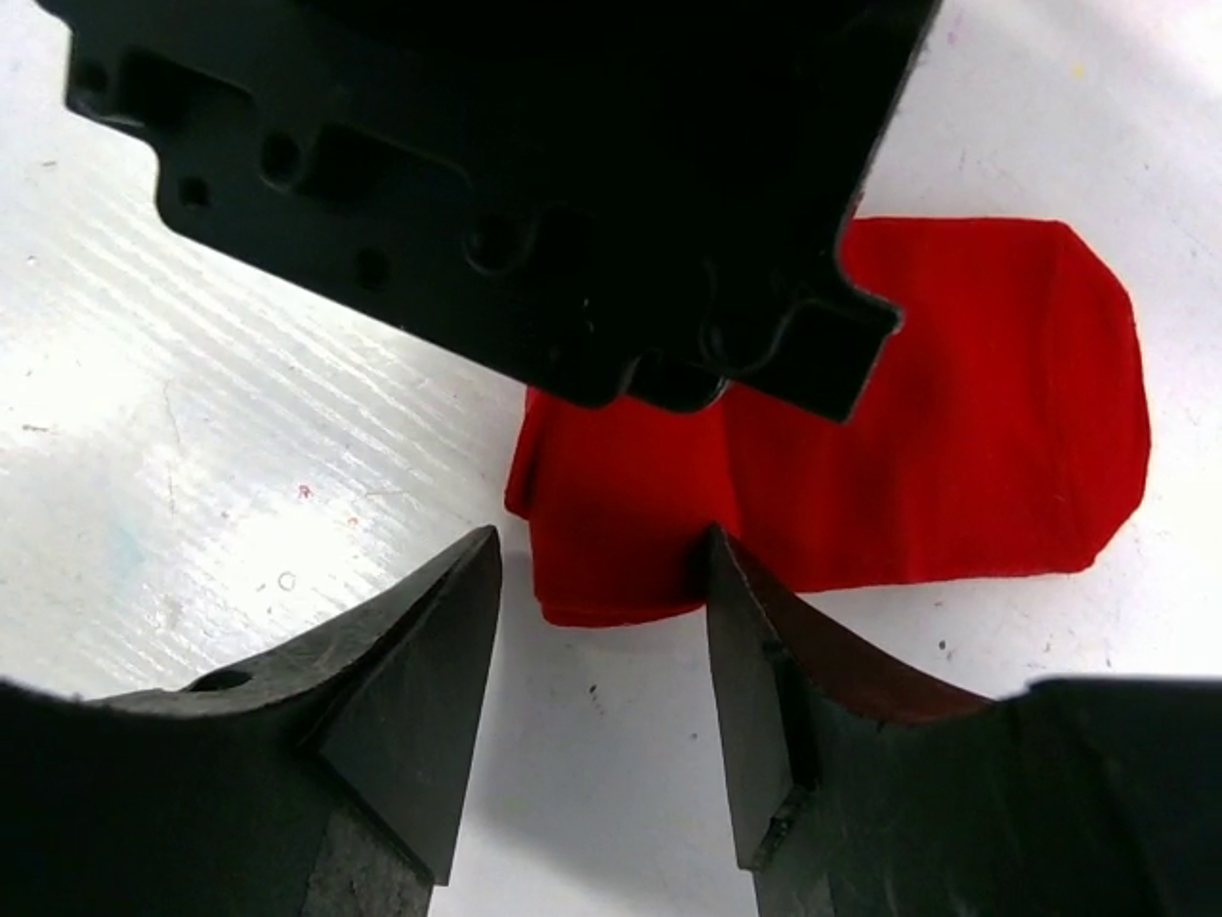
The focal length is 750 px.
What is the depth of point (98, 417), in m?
0.153
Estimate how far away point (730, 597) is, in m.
0.114
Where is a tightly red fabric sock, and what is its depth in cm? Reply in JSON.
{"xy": [990, 457], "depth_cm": 16.4}
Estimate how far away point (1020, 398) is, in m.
0.166
